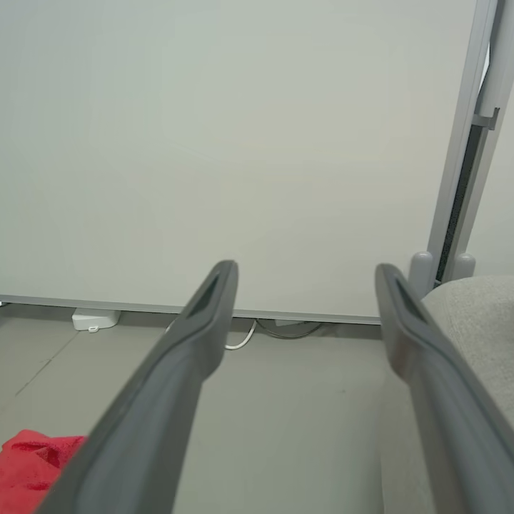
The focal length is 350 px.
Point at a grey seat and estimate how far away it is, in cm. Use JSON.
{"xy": [485, 309], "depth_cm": 33.9}
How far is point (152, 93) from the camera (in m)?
0.560
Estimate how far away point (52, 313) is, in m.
0.848
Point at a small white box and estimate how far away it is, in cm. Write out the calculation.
Location: (91, 320)
Edge pixels: (72, 318), (117, 322)
Size in the image = √((117 - 72)² + (322 - 318)²) = 45 px
Physical size ≈ 9.8 cm
Distance from the camera = focal length · physical size / size in the image = 350 · 9.8 / 45 = 76.2 cm
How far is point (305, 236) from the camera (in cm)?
66.5
